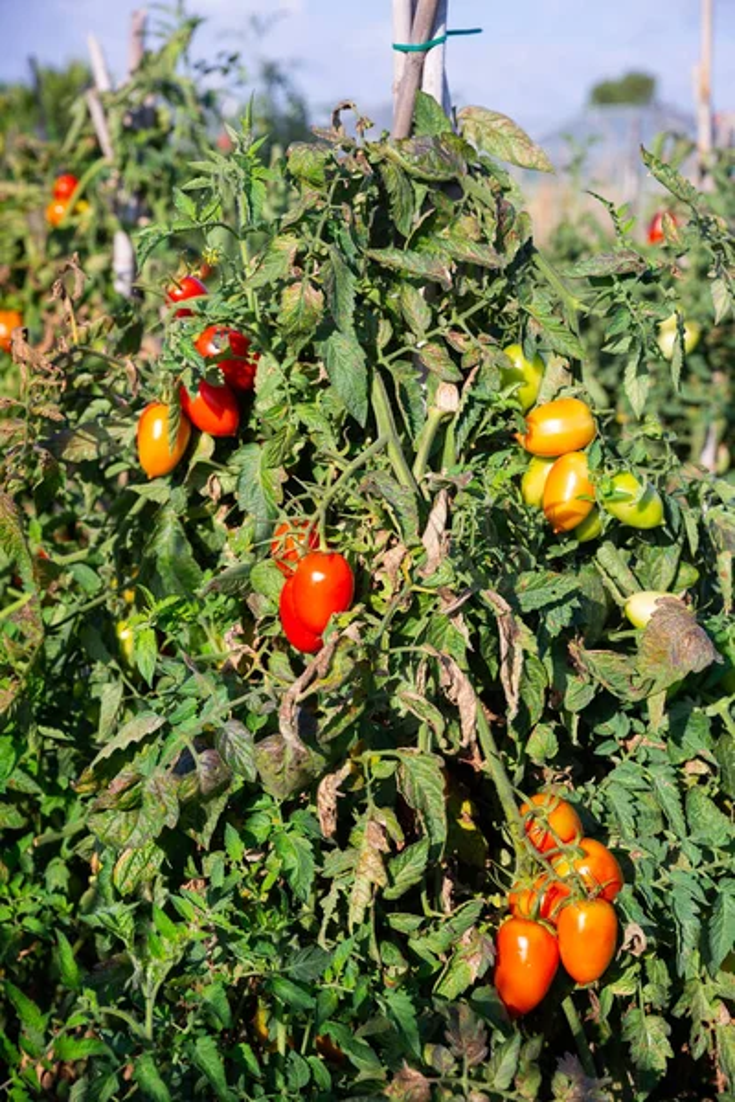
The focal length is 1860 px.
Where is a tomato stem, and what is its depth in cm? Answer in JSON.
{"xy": [500, 783], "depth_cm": 137.9}
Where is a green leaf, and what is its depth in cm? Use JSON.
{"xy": [425, 792], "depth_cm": 130.3}
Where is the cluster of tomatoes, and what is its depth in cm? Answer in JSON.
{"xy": [557, 908], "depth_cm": 135.2}
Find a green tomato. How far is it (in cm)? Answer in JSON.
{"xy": [522, 375], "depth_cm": 148.8}
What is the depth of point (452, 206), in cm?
143.0
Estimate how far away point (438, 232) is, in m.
1.434
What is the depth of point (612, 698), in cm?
150.6
